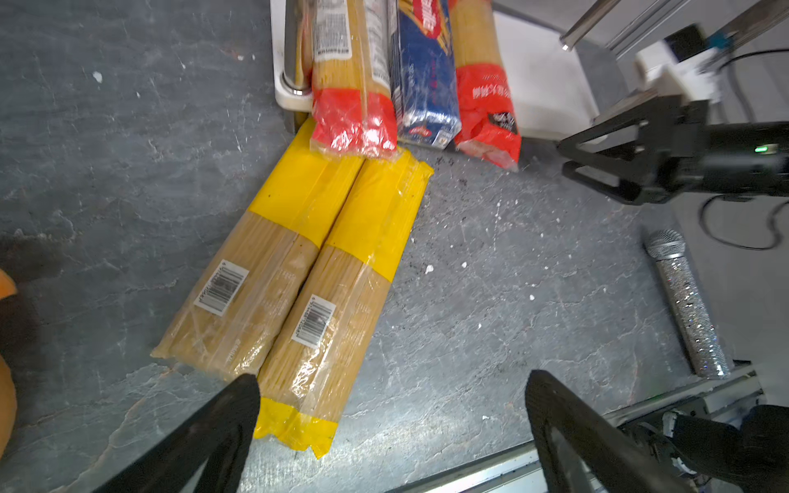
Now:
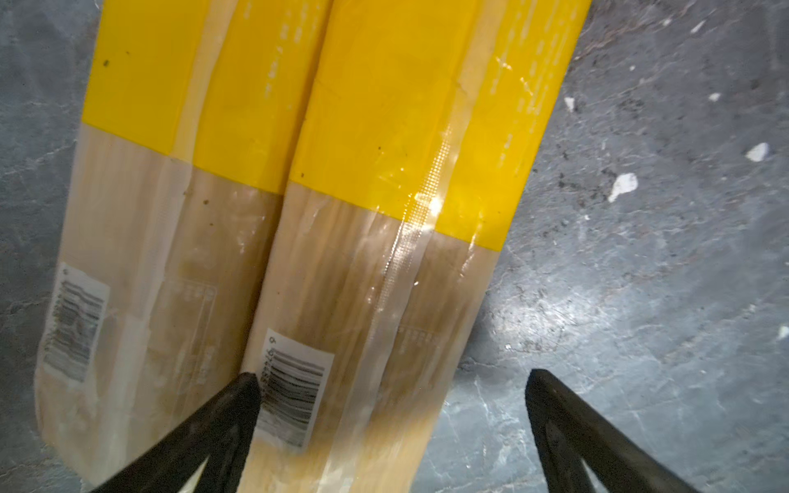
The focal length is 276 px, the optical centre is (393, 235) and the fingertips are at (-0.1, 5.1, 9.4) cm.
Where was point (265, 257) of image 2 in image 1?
[311, 269]
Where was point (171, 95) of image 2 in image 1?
[293, 210]
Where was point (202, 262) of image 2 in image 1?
[294, 265]
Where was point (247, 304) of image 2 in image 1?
[299, 286]
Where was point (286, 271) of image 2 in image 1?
[322, 273]
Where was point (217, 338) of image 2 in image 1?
[289, 296]
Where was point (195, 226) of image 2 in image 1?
[294, 252]
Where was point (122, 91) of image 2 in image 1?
[273, 205]
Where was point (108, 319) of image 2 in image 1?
[245, 283]
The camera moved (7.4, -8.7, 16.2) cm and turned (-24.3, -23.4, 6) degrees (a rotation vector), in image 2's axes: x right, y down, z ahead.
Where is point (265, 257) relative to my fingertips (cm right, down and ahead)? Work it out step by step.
In image 1: (311, 269)
Lens distortion: small
Corrected for the turn = (311, 269) rotated by (24.3, 23.4, -6) degrees = (424, 151)
Disparity in x = 424 - 265 = 159 px
Pixels from centre = 424 - 393 = 31 px
Depth = (focal length × move right - pixels from centre × move ahead) / disparity = (276 × 7.4 - 31 × 16.2) / 159 = (2042.4 - 502.2) / 159 = 1540.2 / 159 = 9.7 cm
Right of the camera = (x - centre x) × depth / focal length = (265 - 393) × 9.7 / 276 = -4.5 cm
Down from the camera = (y - centre y) × depth / focal length = (257 - 235) × 9.7 / 276 = 0.8 cm
From the fingertips = (right, down, depth) - fingertips = (-4.5, 0.8, 9.7) - (-0.1, 5.1, 9.4) = (-4.4, -4.3, 0.3) cm
Would the fingertips close on that exact spot? no
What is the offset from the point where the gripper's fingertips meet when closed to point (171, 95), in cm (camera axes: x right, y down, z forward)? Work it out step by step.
In image 1: (293, 210)
Lens distortion: small
Corrected for the turn = (293, 210) rotated by (24.3, 23.4, -6) degrees = (397, 90)
Disparity in x = 397 - 171 = 226 px
Pixels from centre = 397 - 393 = 4 px
Depth = (focal length × move right - pixels from centre × move ahead) / disparity = (276 × 7.4 - 4 × 16.2) / 226 = (2042.4 - 64.8) / 226 = 1977.6 / 226 = 8.8 cm
Right of the camera ≈ -7.1 cm
Down from the camera ≈ -4.1 cm
From the fingertips = (right, down, depth) - fingertips = (-7.1, -4.1, 8.8) - (-0.1, 5.1, 9.4) = (-7.0, -9.2, -0.6) cm
Would the fingertips close on that exact spot? no
